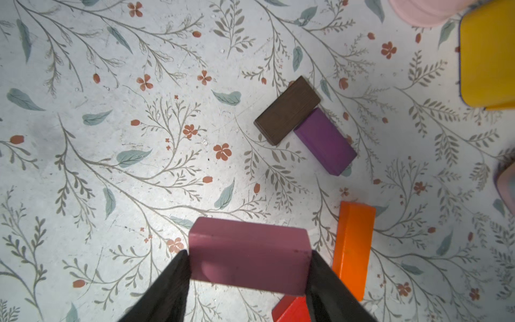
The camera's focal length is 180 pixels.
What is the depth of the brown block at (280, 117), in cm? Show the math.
True size ≈ 6.1 cm
Endpoints: (263, 134), (311, 88)
Apparent size = √((311 − 263)² + (134 − 88)²) = 66 px
Distance = focal length × true size / apparent size = 180 × 6.1 / 66 = 16.6 cm
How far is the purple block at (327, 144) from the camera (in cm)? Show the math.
True size ≈ 6.0 cm
Endpoints: (305, 118), (346, 167)
Apparent size = √((346 − 305)² + (167 − 118)²) = 64 px
Distance = focal length × true size / apparent size = 180 × 6.0 / 64 = 16.9 cm
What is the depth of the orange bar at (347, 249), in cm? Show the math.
True size ≈ 3.3 cm
Endpoints: (335, 248), (369, 253)
Apparent size = √((369 − 335)² + (253 − 248)²) = 34 px
Distance = focal length × true size / apparent size = 180 × 3.3 / 34 = 17.5 cm
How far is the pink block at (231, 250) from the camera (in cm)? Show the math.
True size ≈ 6.0 cm
Endpoints: (189, 244), (309, 263)
Apparent size = √((309 − 189)² + (263 − 244)²) = 121 px
Distance = focal length × true size / apparent size = 180 × 6.0 / 121 = 8.9 cm
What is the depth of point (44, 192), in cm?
16.1
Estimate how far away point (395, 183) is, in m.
0.20
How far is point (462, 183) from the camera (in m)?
0.20
